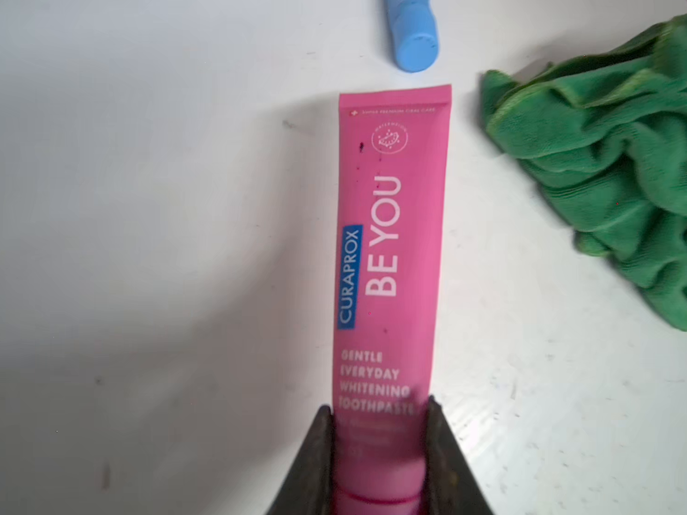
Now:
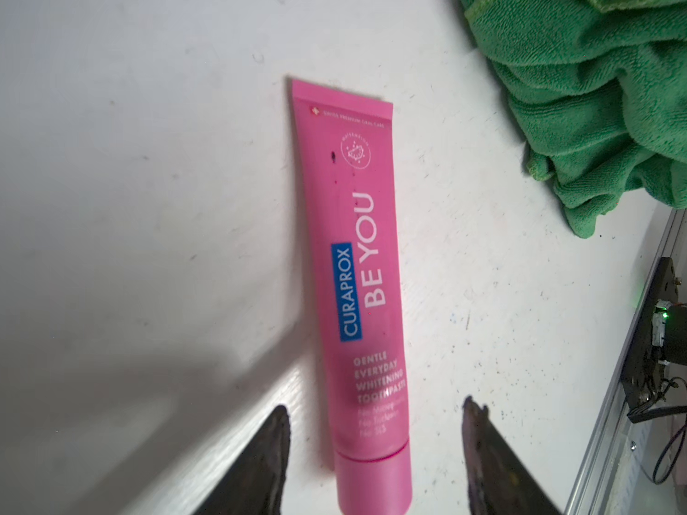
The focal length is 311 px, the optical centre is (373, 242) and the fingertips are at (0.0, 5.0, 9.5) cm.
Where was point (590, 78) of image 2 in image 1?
[603, 154]
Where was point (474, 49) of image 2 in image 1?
[503, 154]
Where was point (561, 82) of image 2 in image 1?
[579, 162]
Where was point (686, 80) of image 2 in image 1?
[683, 146]
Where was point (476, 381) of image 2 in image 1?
[532, 464]
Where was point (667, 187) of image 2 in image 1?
out of view
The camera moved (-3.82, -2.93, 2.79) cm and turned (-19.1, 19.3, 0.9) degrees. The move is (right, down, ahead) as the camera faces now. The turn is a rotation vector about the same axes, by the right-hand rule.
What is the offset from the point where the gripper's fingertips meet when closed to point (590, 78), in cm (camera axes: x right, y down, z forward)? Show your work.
Match in image 1: (603, 154)
Lens distortion: small
With the camera's turn undone = (603, 154) rotated by (19.1, -19.3, -0.9) degrees = (488, 51)
Shift in x = 488 − 590 = -102 px
Pixels from centre = 488 − 373 = 115 px
Depth = (focal length × move right − pixels from centre × move ahead) / shift = (311 × (-3.82) − 115 × 2.79) / (-102) = (-1188.02 − 320.85) / (-102) = -1508.87 / (-102) = 14.8 cm
Right of the camera ≈ 10.4 cm
Down from the camera ≈ -7.3 cm
From the fingertips = (right, down, depth) − fingertips = (10.4, -7.3, 14.8) − (0.0, 5.0, 9.5) = (10.4, -12.3, 5.3) cm
Would closing now pinch that exact spot? no
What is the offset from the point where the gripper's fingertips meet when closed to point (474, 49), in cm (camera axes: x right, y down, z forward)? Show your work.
Match in image 1: (503, 154)
Lens distortion: small
With the camera's turn undone = (503, 154) rotated by (19.1, -19.3, -0.9) degrees = (399, 37)
Shift in x = 399 − 474 = -75 px
Pixels from centre = 399 − 373 = 26 px
Depth = (focal length × move right − pixels from centre × move ahead) / shift = (311 × (-3.82) − 26 × 2.79) / (-75) = (-1188.02 − 72.54) / (-75) = -1260.56 / (-75) = 16.8 cm
Right of the camera ≈ 5.5 cm
Down from the camera ≈ -9.8 cm
From the fingertips = (right, down, depth) − fingertips = (5.5, -9.8, 16.8) − (0.0, 5.0, 9.5) = (5.5, -14.8, 7.3) cm
Would closing now pinch that exact spot? no
